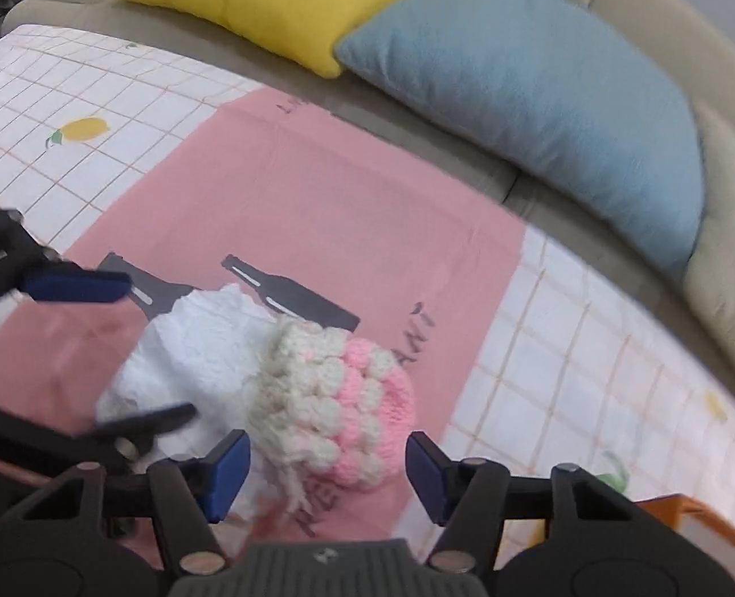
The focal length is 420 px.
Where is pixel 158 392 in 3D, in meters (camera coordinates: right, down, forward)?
(-0.110, 0.048, 0.203)

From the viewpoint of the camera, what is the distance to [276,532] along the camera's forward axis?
0.665ft

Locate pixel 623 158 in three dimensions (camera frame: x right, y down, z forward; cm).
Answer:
(24.5, -13.9, 34.2)

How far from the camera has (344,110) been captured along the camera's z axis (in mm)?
408

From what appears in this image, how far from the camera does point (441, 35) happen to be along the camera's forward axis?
1.176ft

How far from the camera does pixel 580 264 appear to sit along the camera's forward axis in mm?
366

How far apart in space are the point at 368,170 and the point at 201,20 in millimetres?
347

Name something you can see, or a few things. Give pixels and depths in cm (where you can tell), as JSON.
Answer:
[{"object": "orange-edged box", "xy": [723, 548]}, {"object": "white cloth", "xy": [187, 366], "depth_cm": 20.7}]

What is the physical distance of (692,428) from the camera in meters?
0.306

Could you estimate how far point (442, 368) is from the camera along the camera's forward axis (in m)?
0.278

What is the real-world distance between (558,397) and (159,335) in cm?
27.1

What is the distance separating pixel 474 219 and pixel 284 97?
218 mm

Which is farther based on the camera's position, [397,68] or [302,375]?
[397,68]

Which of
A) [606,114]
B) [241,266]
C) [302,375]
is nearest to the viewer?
[302,375]

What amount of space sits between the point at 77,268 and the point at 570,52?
493 millimetres

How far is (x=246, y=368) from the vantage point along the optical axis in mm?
221

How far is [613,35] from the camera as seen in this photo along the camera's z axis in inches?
17.46

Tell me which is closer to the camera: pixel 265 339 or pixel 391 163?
pixel 265 339
